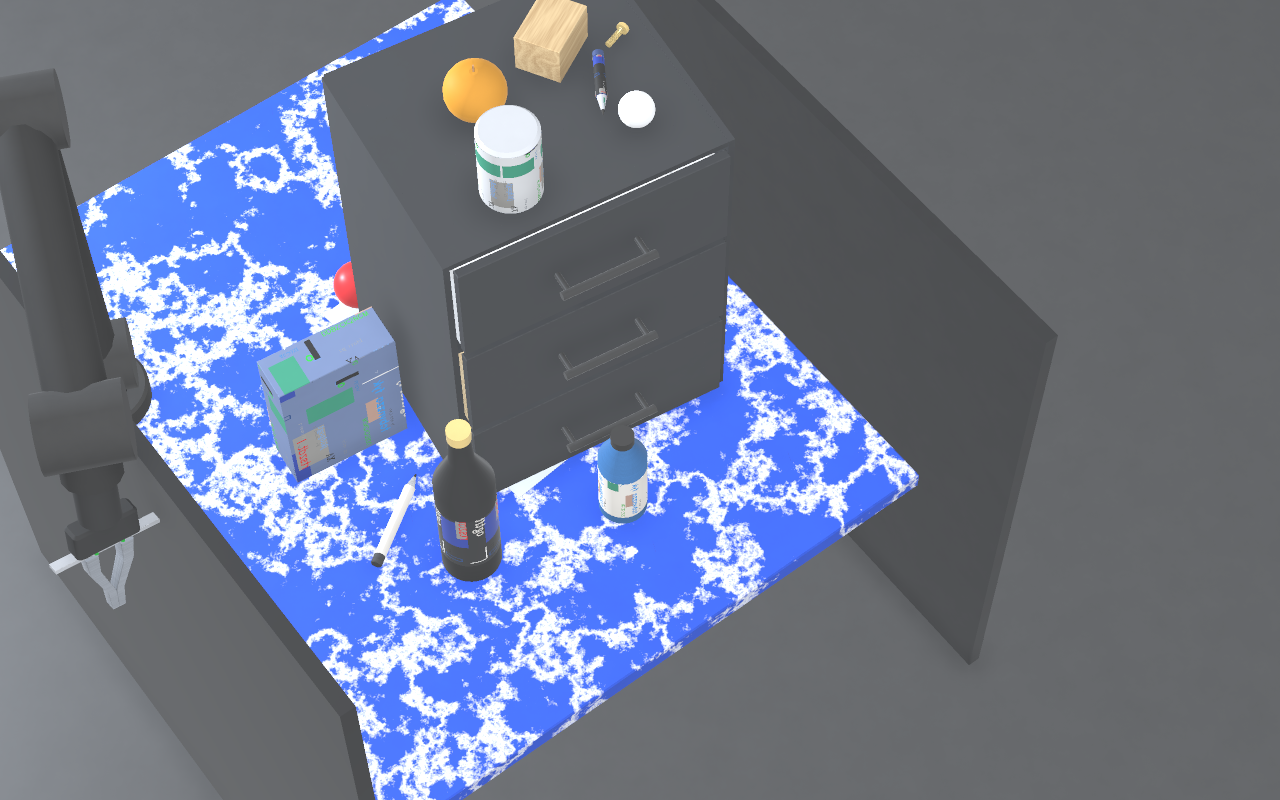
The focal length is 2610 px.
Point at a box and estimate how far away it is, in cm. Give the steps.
Pixel: (333, 394)
Opposite edges: (271, 424), (397, 364)
Span in pixels = √((397 - 271)² + (424 - 364)²) = 140 px
True span ≈ 17.5 cm
Depth = focal length × true span / span in pixels = 2610 × 17.5 / 140 = 326.2 cm
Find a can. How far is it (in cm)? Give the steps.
Pixel: (509, 158)
Opposite edges: (506, 105), (511, 213)
Span in pixels = √((511 - 506)² + (213 - 105)²) = 108 px
True span ≈ 12.4 cm
Depth = focal length × true span / span in pixels = 2610 × 12.4 / 108 = 299.7 cm
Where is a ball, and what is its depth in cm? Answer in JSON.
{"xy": [636, 109], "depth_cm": 296.2}
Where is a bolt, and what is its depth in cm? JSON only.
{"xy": [618, 33], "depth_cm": 305.8}
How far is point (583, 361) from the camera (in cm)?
317.6
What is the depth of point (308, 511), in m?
3.317
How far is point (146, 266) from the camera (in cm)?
352.0
